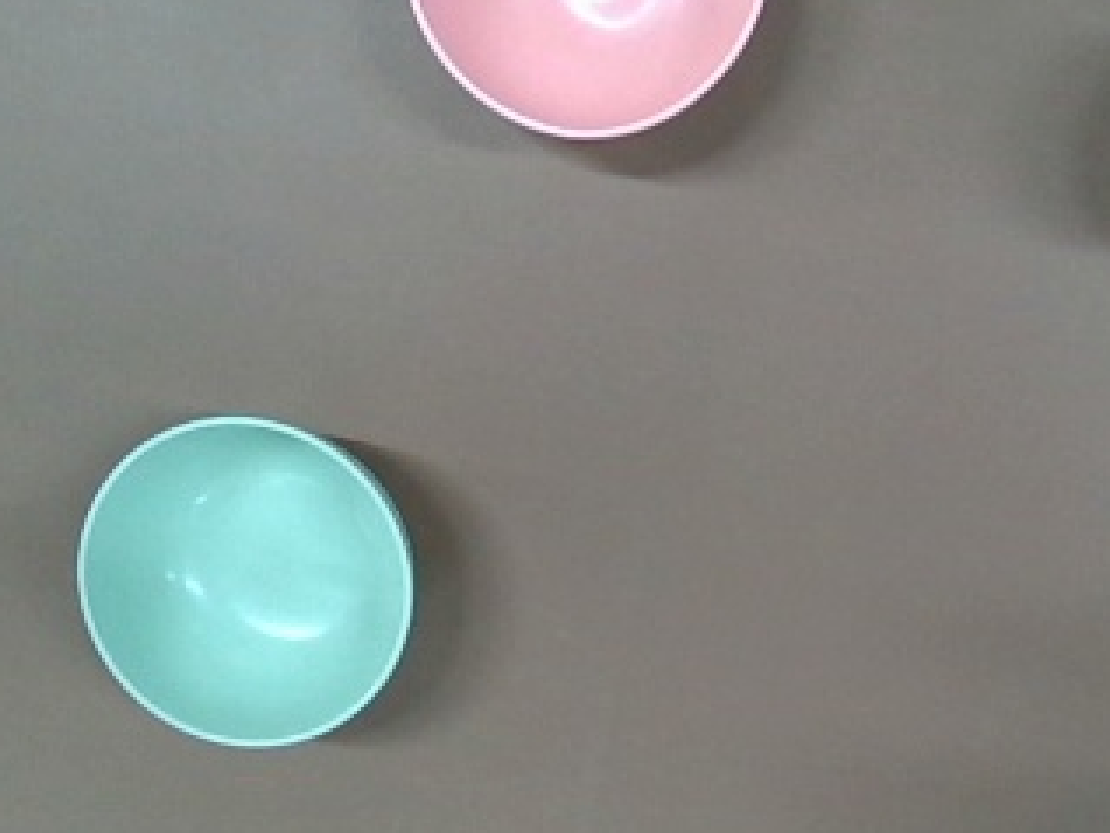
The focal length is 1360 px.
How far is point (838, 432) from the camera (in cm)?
57.0
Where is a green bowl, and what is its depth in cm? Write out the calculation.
Location: (246, 575)
Opposite edges: (78, 581), (411, 581)
Apparent span = 411 - 78 = 333 px
True span ≈ 13.2 cm
Distance = focal length * true span / apparent span = 1360 * 13.2 / 333 = 53.9 cm
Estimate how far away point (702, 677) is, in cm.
59.1
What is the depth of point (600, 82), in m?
0.531
